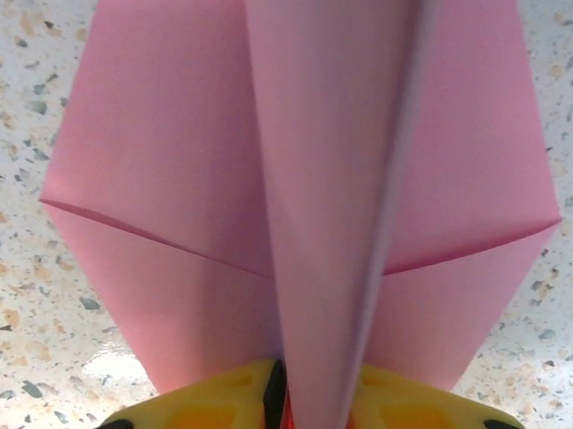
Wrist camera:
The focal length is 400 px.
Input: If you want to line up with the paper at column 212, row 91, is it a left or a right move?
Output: left
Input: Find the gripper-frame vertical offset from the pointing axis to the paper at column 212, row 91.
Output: up by 6.3 cm
